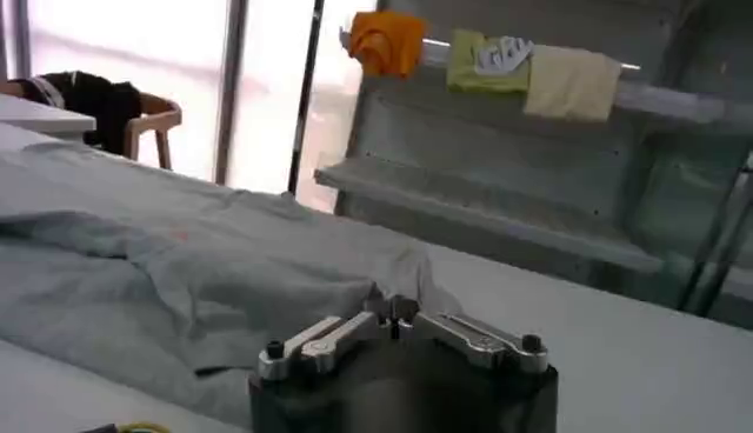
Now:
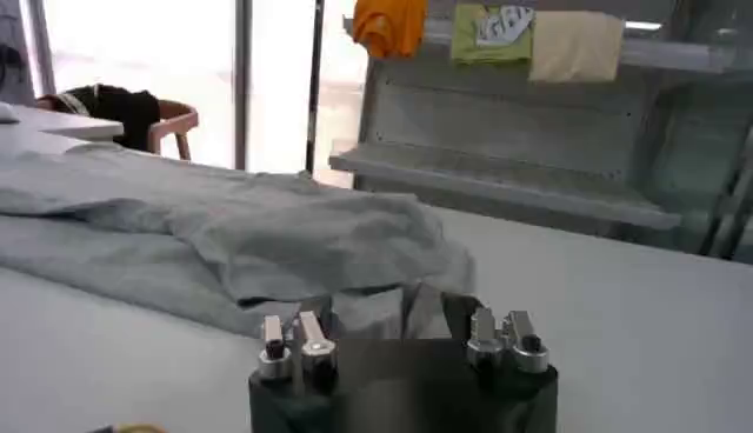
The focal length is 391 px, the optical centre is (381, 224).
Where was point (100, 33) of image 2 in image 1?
[85, 19]
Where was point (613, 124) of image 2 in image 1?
[601, 161]
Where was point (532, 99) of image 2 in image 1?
[523, 129]
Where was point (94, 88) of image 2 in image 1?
[72, 76]
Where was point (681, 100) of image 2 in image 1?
[668, 145]
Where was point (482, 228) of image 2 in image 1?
[474, 272]
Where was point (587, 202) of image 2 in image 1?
[573, 240]
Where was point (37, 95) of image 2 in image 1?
[9, 77]
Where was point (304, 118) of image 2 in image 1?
[292, 126]
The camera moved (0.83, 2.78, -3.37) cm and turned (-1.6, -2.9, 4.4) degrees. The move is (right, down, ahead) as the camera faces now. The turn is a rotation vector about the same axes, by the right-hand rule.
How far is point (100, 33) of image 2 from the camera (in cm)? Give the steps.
In image 1: (85, 19)
Lens distortion: small
With the camera's turn undone = (85, 19) rotated by (1.6, 2.9, -4.4) degrees = (96, 35)
Shift in x = 96 - 100 = -4 px, too small to triangulate
Estimated depth ≈ 194.4 cm
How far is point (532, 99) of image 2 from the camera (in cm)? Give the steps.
In image 1: (523, 129)
Lens distortion: small
With the camera's turn undone = (523, 129) rotated by (1.6, 2.9, -4.4) degrees = (539, 104)
Shift in x = 539 - 532 = 7 px, too small to triangulate
Estimated depth ≈ 127.3 cm
